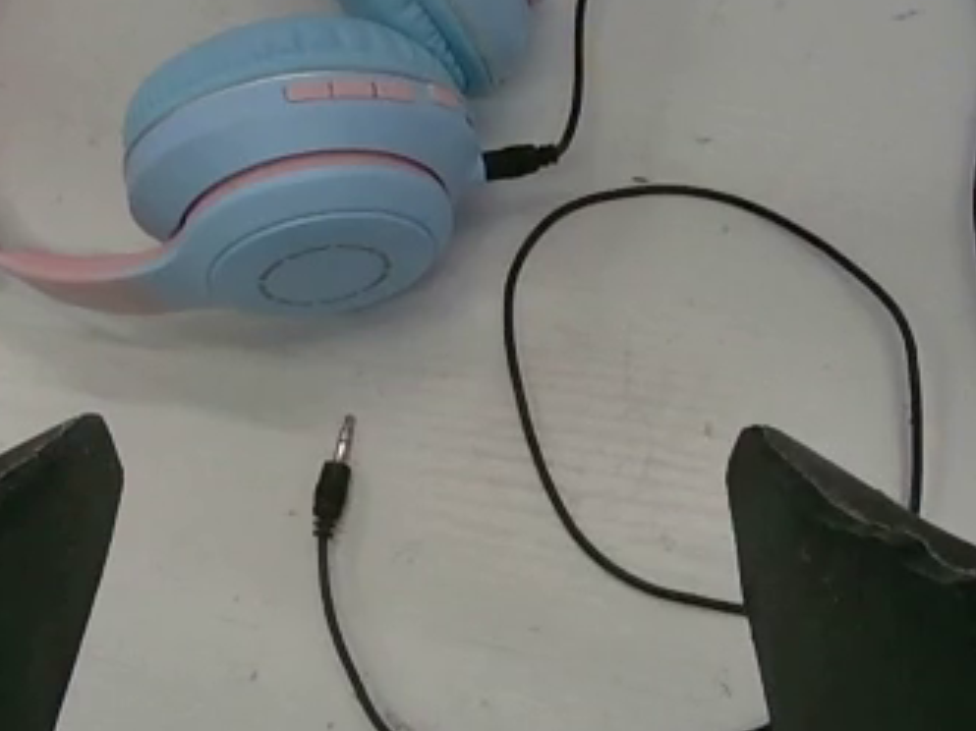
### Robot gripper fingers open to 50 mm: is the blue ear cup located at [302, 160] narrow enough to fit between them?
No

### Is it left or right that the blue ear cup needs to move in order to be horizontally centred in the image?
right

